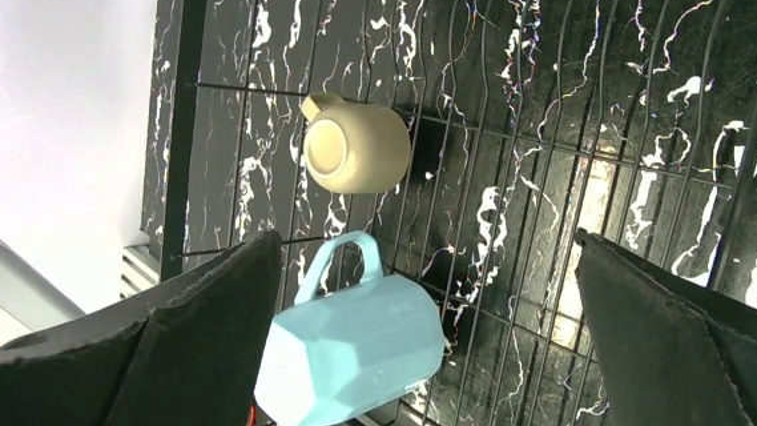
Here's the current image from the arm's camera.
Prompt: what's the side-to-side gap from the fingers to the beige mug near (355,141)
a. right by 47 mm
b. left by 47 mm
Response: b

Prompt: Distance between end-effector fingertips and the light blue mug near (350,350)?
a. 178 mm
b. 378 mm
Response: a

Prompt: fingertips to the beige mug near (355,141), forward component along the approach axis only?
a. 337 mm
b. 156 mm
c. 496 mm
d. 229 mm
Response: b

